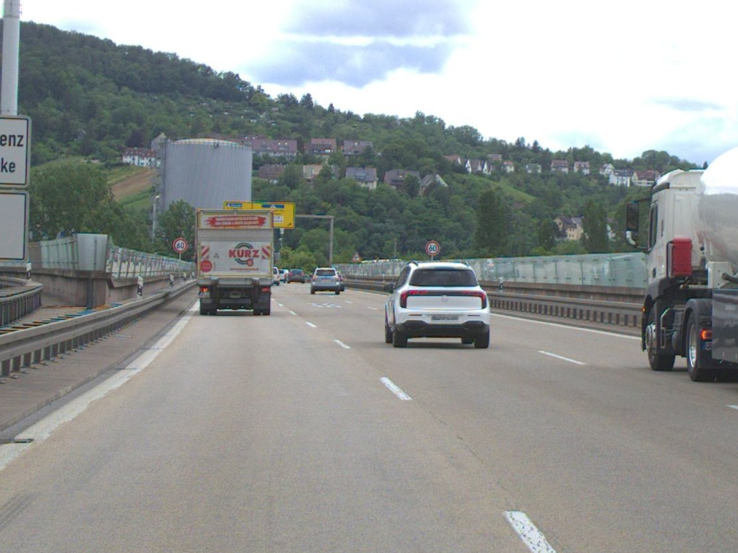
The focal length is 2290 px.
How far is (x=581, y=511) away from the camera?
47.5 feet

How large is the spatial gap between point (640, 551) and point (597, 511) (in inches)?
78.2

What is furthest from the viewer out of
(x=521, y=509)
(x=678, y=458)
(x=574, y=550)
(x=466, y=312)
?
(x=466, y=312)

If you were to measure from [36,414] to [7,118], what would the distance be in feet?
23.9

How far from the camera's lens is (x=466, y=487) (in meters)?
15.9

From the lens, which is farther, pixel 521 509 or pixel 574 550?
pixel 521 509

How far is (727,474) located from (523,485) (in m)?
1.98

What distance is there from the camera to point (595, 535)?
13296 mm

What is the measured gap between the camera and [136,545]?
12571 mm

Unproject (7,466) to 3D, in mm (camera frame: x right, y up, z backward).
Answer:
(-2707, -1415, -17102)

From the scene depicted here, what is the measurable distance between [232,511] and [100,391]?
13385mm

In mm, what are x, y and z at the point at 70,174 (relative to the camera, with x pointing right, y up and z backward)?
(-3773, 1277, -28946)

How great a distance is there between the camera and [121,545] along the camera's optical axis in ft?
41.1

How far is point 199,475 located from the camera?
1672cm

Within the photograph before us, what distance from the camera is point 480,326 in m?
43.2

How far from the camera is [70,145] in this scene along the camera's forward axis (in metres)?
28.8

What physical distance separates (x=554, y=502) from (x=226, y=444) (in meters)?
5.05

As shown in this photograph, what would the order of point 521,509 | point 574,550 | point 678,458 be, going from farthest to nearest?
1. point 678,458
2. point 521,509
3. point 574,550

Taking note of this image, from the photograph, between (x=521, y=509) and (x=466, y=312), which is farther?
(x=466, y=312)

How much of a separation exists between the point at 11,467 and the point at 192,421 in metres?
5.34

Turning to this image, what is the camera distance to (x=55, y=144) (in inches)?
1139

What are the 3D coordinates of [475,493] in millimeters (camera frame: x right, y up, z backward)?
(728, -1468, -15612)

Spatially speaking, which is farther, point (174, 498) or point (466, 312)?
point (466, 312)
